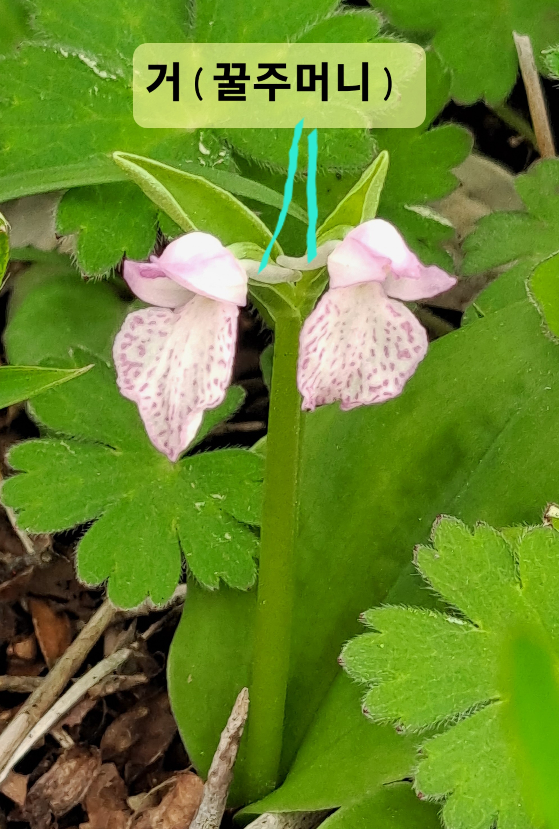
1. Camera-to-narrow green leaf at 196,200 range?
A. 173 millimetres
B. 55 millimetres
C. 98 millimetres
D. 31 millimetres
C.
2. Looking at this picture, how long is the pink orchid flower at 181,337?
17 millimetres
